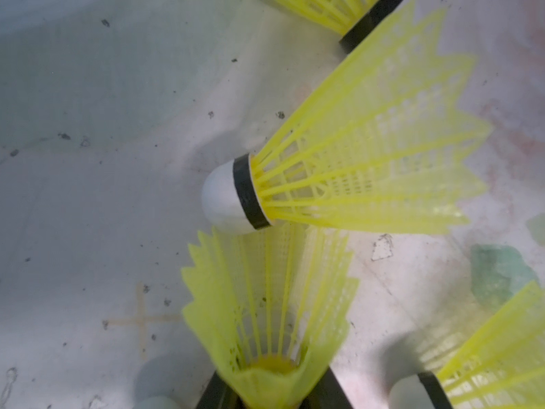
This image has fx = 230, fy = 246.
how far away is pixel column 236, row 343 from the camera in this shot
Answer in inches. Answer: Pixel column 236, row 343 appears at a camera distance of 3.8 in.
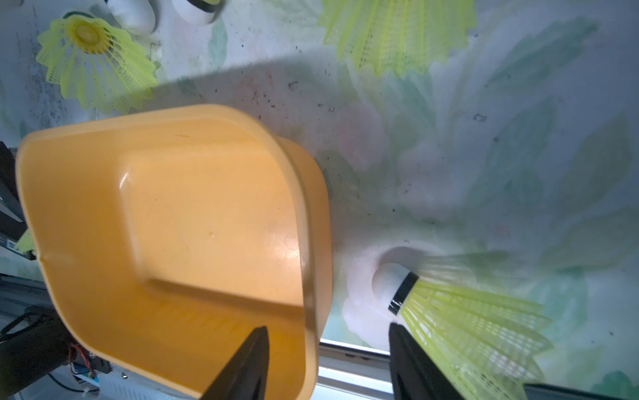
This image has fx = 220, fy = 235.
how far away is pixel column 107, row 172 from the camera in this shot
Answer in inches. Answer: Pixel column 107, row 172 appears at a camera distance of 8.2 in.
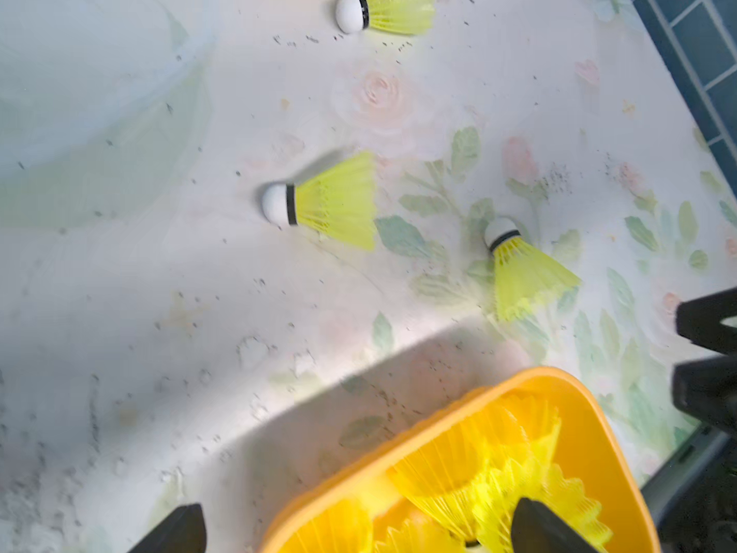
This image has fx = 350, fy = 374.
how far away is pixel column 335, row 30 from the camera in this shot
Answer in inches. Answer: Pixel column 335, row 30 appears at a camera distance of 12.5 in.
